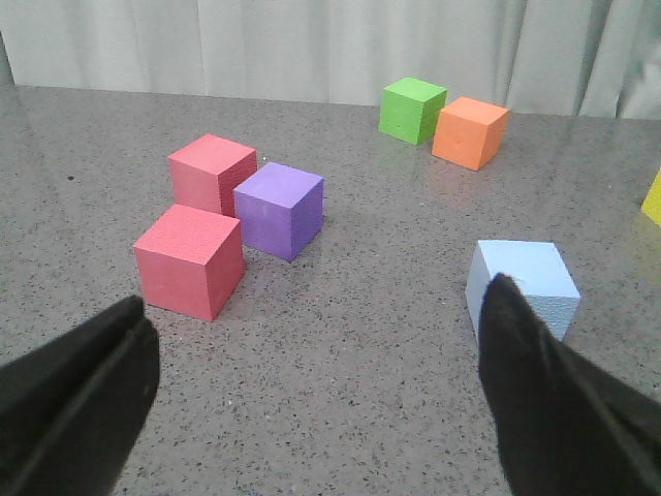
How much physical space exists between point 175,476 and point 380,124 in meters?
0.50

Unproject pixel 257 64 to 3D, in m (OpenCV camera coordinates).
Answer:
(-0.106, -0.230, 0.730)

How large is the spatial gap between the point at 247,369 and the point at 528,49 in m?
0.57

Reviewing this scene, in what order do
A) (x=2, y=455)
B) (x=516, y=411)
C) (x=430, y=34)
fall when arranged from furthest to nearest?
(x=430, y=34) > (x=516, y=411) > (x=2, y=455)

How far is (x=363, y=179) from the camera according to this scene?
23.00 inches

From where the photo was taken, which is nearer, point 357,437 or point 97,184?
point 357,437

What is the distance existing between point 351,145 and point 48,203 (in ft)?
1.15

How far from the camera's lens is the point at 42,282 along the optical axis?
1.413 feet

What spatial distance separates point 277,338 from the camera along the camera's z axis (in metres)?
0.39

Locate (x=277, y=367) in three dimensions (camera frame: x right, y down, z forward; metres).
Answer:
(-0.039, 0.103, 0.368)

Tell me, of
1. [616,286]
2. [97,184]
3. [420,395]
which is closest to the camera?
[420,395]

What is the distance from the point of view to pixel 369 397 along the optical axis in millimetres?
350

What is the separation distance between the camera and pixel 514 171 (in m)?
0.61

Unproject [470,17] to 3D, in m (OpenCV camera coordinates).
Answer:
(0.183, -0.274, 0.672)

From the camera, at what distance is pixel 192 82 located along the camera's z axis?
75.1 cm

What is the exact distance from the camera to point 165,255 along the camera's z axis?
37.2 cm

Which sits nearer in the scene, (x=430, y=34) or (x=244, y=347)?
(x=244, y=347)

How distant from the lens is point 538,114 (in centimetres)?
74.3

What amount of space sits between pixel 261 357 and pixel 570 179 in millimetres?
427

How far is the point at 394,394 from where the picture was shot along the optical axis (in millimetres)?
353

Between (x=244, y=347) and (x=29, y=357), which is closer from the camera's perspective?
(x=29, y=357)

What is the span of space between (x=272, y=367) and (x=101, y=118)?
0.48 meters

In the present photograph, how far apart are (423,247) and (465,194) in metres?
0.11
